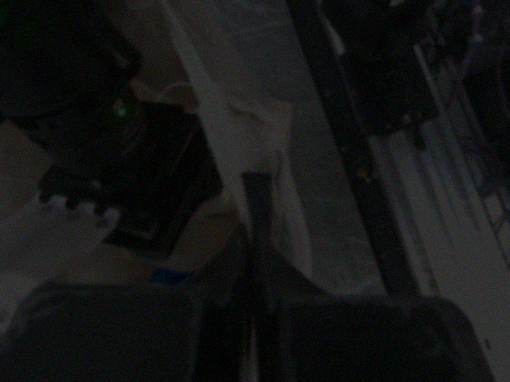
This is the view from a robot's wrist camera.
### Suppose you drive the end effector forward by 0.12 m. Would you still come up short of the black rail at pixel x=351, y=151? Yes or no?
yes

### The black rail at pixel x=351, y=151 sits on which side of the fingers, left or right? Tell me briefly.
Should be right.

